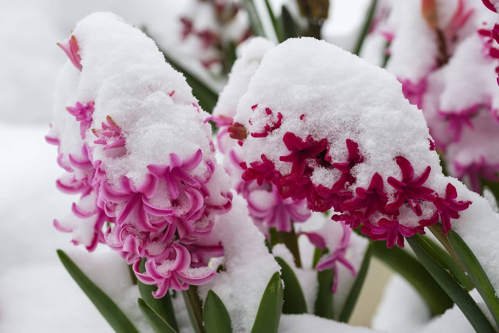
The depth of the snow-covered hyacinth at (x=136, y=155) is 348 millimetres.
The green leaf at (x=449, y=283) is at a depth of 382 millimetres.
Comparing the point at (x=112, y=261) and the dark red flower at (x=390, y=231), the smaller distance from the camera belongs to the dark red flower at (x=390, y=231).
From where the picture was taken, the point at (x=239, y=81) is about 435 millimetres away.
